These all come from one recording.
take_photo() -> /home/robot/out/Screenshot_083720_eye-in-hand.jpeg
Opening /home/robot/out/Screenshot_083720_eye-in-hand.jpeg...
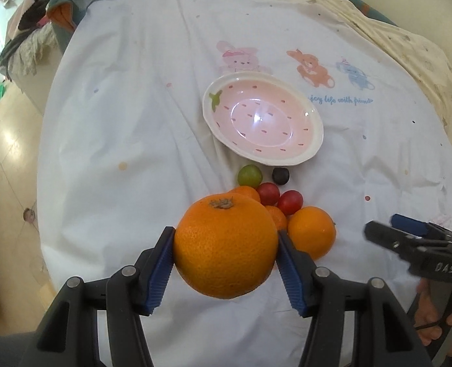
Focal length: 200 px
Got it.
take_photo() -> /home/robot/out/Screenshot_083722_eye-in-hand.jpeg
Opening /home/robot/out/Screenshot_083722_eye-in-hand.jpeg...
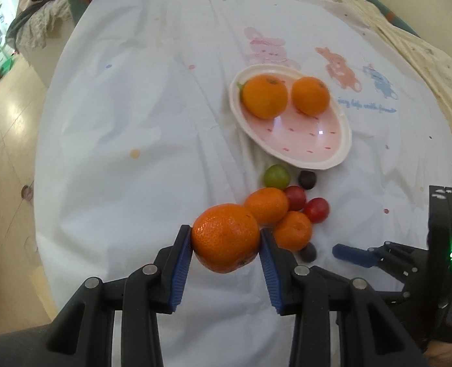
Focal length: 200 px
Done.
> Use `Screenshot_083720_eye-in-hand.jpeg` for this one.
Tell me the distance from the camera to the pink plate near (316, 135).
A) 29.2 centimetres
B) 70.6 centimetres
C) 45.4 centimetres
A
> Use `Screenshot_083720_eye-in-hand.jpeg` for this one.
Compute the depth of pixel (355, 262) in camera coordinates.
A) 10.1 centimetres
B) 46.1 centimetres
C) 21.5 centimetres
C
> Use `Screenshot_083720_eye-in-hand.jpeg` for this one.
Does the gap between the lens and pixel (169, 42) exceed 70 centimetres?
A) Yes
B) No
B
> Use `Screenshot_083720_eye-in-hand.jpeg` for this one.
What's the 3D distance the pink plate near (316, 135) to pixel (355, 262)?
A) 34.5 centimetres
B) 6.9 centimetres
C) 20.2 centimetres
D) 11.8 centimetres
C
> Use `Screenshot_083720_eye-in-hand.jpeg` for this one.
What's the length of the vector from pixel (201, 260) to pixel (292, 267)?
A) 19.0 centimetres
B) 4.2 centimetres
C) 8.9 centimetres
B
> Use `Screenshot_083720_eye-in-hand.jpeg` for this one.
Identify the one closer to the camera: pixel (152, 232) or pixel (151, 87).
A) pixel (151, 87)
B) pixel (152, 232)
B
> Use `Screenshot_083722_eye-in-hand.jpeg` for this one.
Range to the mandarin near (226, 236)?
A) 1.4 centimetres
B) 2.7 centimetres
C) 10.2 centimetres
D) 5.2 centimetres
C
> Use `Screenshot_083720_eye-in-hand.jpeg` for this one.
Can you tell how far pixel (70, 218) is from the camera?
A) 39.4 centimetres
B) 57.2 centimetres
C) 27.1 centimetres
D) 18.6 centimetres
D
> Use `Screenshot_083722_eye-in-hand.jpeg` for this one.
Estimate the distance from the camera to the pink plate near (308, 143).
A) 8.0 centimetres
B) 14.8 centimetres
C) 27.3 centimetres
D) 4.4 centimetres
C
